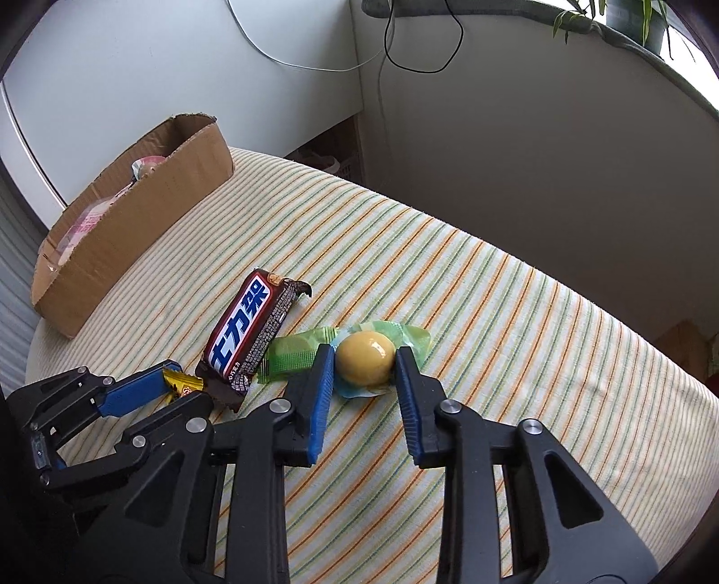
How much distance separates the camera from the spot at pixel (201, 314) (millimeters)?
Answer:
159 mm.
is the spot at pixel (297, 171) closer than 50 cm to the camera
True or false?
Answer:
True
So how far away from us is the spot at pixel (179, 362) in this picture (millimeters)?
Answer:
Somewhere near 143 mm.
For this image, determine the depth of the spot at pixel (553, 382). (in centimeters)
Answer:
That's 11.4 cm.
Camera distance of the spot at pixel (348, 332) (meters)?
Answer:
Approximately 0.138 m.
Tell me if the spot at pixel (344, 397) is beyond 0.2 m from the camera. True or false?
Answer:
False
